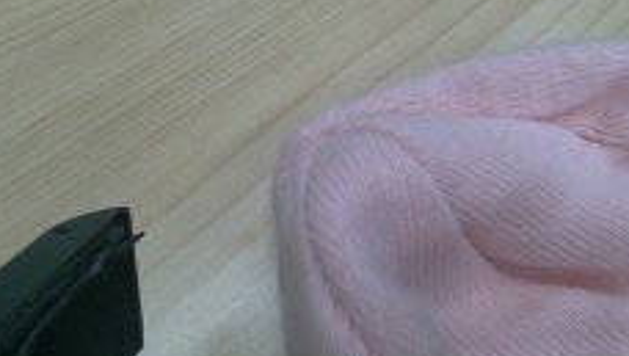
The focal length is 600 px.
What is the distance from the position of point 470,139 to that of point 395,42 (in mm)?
43

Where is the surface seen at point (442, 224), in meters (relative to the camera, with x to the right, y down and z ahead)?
(0.033, 0.012, 0.155)

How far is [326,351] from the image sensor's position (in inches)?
5.26

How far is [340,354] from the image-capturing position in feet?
0.430

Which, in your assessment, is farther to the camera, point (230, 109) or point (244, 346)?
point (230, 109)

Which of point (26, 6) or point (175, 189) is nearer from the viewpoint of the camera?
point (175, 189)

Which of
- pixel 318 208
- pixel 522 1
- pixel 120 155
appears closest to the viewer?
pixel 318 208

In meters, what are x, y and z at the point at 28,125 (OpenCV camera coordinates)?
(-0.080, -0.015, 0.170)

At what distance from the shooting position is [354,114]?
0.561 feet

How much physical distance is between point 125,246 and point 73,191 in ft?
0.263

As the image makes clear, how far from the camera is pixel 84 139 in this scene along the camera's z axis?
169mm

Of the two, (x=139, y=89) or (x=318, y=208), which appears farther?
(x=139, y=89)

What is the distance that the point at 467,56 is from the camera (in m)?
0.181

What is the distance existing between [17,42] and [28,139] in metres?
0.033

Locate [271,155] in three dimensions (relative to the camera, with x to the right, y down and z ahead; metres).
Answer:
(-0.012, -0.006, 0.168)

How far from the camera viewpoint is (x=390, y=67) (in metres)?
0.180

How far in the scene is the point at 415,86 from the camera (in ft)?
0.571

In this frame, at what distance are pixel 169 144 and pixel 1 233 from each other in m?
0.049

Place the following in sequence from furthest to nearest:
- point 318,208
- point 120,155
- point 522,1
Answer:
1. point 522,1
2. point 120,155
3. point 318,208

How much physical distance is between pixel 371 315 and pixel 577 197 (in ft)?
0.233

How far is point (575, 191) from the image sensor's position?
0.535ft

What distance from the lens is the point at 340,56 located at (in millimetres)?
181
